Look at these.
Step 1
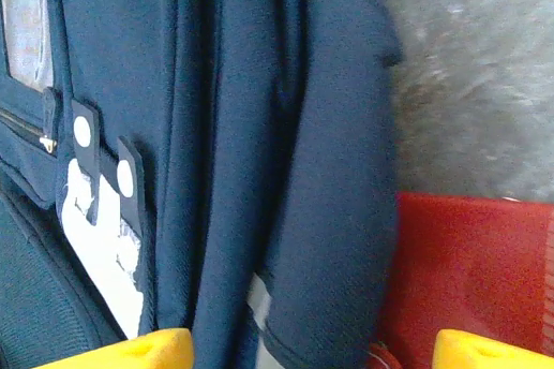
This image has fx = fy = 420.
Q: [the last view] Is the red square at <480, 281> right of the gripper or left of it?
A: right
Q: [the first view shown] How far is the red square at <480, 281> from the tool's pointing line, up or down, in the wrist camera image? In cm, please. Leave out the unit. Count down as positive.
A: -0.6
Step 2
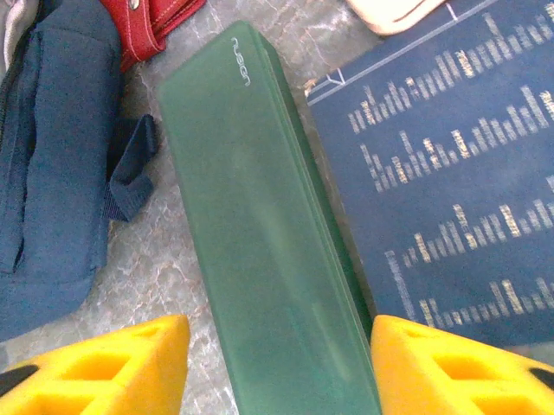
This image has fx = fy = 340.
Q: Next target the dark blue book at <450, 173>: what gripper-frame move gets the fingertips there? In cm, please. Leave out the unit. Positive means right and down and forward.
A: [+6.6, -2.6, +5.5]
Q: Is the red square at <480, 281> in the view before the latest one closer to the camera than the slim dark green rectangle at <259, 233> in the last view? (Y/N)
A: Y
